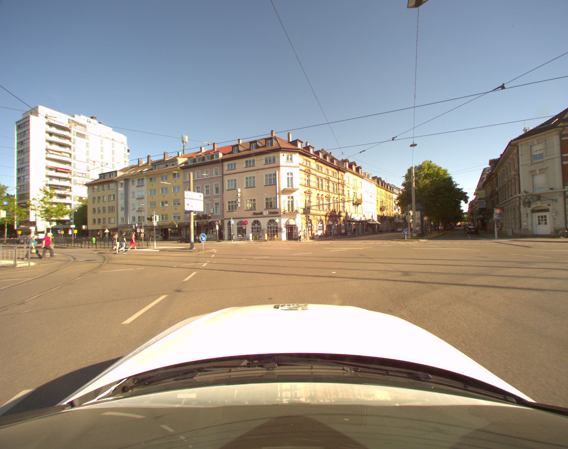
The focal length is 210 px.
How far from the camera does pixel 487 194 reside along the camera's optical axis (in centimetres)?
5763

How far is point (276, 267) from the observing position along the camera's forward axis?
332 inches

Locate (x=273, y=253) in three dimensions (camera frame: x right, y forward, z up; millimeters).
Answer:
(-931, 13331, -1851)

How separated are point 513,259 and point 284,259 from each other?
31.0 ft

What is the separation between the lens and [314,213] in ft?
124

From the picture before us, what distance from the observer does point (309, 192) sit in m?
36.5

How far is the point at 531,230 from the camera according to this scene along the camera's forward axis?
942 inches

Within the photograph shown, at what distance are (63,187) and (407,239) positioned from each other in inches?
3945

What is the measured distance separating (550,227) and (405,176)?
15546mm

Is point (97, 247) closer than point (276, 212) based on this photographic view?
Yes

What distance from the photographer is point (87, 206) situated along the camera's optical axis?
55.0m

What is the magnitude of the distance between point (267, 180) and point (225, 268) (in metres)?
28.5

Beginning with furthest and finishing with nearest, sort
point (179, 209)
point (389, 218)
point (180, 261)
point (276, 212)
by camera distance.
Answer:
point (389, 218)
point (179, 209)
point (276, 212)
point (180, 261)

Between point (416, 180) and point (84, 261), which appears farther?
point (416, 180)

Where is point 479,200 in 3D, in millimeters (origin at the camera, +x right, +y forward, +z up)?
(60930, 67638, 7053)

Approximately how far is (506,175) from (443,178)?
8.21 metres

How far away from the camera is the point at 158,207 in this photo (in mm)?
44718

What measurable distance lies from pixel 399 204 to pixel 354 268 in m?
36.2

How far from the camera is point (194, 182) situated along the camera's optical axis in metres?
41.0

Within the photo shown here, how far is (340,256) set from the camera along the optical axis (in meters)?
10.8

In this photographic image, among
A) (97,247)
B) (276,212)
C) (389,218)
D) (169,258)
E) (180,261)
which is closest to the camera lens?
(180,261)

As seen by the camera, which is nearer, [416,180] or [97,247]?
[97,247]

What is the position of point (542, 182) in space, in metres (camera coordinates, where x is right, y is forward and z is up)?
(27.71, 23.13, 4.41)
